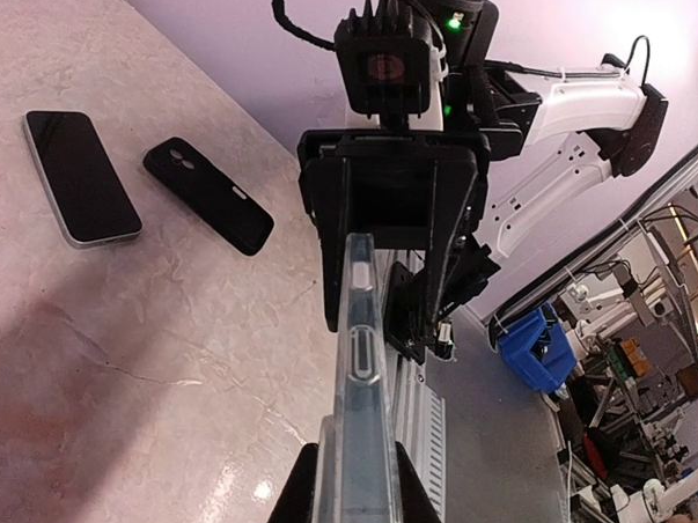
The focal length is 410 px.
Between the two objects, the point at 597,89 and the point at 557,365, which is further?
the point at 557,365

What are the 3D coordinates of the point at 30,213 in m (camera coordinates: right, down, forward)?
(-0.227, -0.033, 0.228)

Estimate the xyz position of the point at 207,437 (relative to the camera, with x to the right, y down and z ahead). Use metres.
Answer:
(-0.092, 0.115, 0.239)

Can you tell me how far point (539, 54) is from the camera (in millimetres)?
568

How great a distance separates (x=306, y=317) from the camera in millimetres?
404

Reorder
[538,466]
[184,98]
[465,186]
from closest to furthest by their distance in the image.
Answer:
1. [465,186]
2. [184,98]
3. [538,466]

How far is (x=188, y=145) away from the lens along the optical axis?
16.41 inches

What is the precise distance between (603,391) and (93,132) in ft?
13.743

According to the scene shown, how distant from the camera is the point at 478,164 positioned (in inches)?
7.88

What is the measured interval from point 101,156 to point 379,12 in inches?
11.28

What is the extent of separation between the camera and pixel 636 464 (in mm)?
2362

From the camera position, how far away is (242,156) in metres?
0.515

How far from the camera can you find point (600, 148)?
405mm

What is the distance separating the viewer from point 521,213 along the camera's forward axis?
46.5cm

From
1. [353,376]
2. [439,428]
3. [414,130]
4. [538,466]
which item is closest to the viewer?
[353,376]

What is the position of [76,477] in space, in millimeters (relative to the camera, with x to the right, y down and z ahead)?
(-142, 114, 160)

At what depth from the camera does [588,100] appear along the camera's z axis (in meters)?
0.317

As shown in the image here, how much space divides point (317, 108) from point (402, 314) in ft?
1.265

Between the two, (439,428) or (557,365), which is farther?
(557,365)

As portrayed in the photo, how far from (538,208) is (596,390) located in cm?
384.5

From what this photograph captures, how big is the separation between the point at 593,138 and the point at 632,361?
3830 mm

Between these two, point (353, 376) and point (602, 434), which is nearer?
point (353, 376)

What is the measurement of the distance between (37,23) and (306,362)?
1.683 feet
